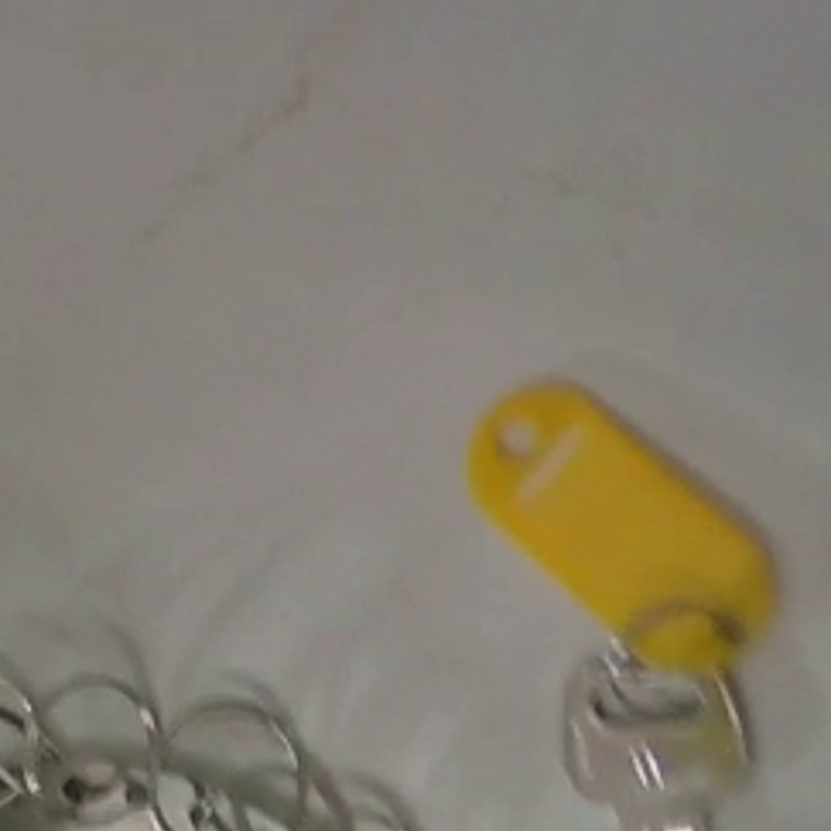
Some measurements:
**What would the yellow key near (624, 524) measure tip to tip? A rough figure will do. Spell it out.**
five centimetres

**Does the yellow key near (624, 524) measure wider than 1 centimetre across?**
yes

